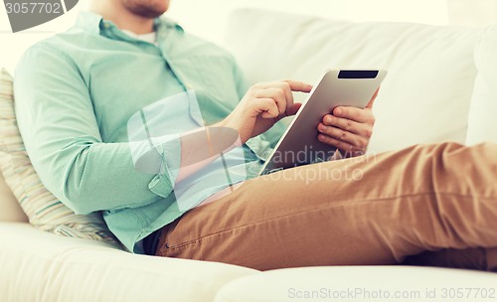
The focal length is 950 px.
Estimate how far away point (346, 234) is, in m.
1.60
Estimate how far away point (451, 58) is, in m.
2.06
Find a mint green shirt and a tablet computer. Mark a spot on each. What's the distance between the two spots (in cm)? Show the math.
Mint green shirt: at (101, 108), depth ≈ 201.2 cm
Tablet computer: at (314, 113), depth ≈ 184.7 cm
Difference across the image ≈ 43.8 cm
Depth difference = 201.2 - 184.7 = 16.5 cm
Distance = √(difference across the image² + depth difference²) = √(43.8² + 16.5²) = 46.8 cm
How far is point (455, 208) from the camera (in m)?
1.49
